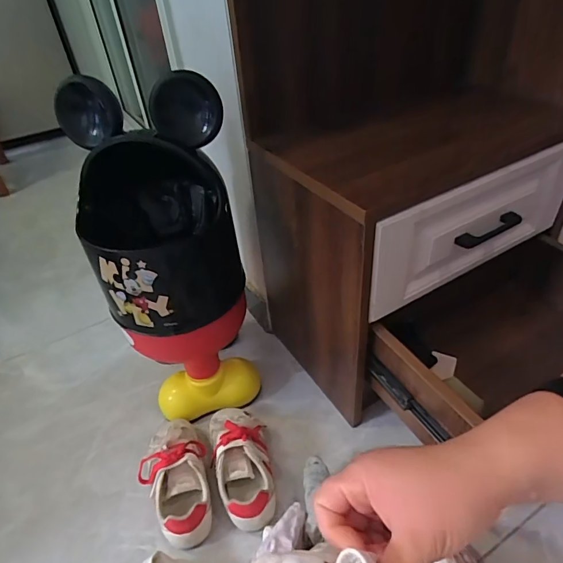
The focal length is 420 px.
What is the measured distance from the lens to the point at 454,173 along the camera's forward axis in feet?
1.772

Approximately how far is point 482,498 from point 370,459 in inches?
2.66

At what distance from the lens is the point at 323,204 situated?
545 mm

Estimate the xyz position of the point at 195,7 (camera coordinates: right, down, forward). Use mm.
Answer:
(-140, -446, 683)

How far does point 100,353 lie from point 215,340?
0.381m

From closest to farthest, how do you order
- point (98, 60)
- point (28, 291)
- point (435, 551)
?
point (435, 551) < point (28, 291) < point (98, 60)

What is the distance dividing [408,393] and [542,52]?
0.600m

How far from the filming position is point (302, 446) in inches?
28.73

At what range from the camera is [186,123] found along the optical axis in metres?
0.541

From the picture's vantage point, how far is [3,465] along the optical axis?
0.756m

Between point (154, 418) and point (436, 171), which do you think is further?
point (154, 418)

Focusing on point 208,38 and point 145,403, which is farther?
point 145,403

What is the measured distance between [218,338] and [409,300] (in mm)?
324

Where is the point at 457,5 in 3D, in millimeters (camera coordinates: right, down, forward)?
(250, -393, 597)

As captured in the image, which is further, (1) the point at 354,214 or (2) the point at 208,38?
(2) the point at 208,38

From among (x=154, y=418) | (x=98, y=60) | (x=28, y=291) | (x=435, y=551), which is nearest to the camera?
(x=435, y=551)

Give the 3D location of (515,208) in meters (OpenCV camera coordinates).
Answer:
(0.363, -0.113, 0.650)

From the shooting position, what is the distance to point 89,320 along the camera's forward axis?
106.4 cm

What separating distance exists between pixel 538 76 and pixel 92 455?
1.039 meters

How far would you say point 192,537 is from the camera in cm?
60.6

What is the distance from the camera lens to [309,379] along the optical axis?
0.849 m

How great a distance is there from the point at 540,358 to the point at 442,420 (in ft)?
0.928

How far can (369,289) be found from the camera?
559mm
